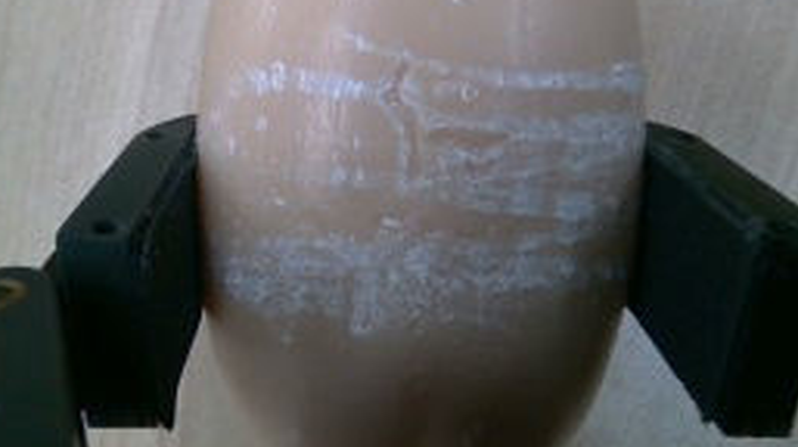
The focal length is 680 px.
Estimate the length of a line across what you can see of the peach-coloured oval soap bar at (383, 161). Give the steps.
True span ~ 4.9 cm
Endpoints: (203, 161), (638, 161)
Span in the image = 638 - 203 = 435 px
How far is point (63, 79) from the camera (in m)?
0.113
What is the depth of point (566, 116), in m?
0.070
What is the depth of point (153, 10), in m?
0.110
